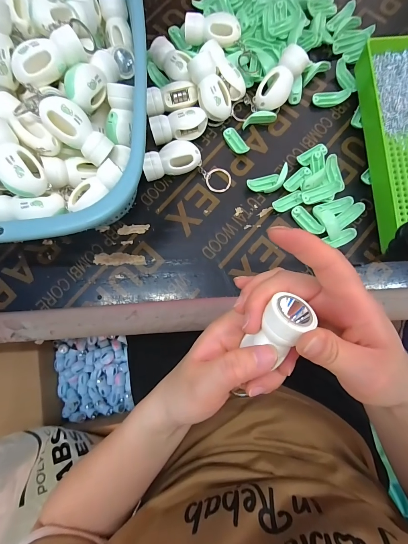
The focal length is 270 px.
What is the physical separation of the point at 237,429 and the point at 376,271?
23.7 centimetres

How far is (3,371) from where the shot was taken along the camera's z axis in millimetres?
762

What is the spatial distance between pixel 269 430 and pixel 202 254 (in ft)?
0.70

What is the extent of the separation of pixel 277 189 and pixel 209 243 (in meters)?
0.10

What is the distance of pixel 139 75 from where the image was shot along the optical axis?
23.5 centimetres

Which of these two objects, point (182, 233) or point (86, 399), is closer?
point (182, 233)

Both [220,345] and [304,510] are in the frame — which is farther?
[304,510]

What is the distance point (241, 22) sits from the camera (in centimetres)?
32.9

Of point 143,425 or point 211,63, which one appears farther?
point 211,63

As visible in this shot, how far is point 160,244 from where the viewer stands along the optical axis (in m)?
0.31

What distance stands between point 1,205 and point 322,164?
333 millimetres

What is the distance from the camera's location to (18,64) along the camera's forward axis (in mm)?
237

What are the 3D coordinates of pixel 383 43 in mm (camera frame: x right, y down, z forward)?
(207, -263, 306)

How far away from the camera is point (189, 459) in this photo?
312 millimetres

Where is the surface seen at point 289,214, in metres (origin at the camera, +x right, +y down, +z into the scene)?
(0.099, -0.066, 0.306)

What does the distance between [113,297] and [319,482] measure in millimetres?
286

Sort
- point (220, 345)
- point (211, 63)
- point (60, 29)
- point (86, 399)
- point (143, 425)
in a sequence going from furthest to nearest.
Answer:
point (86, 399) → point (211, 63) → point (60, 29) → point (143, 425) → point (220, 345)

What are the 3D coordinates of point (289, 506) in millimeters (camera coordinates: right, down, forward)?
(76, 208, 237)

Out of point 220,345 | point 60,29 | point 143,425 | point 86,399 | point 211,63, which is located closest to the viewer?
point 220,345

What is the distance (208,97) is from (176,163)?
0.273ft

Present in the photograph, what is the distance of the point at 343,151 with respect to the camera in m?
0.32

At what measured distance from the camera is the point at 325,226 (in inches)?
11.47

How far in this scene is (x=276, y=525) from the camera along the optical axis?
22.1cm
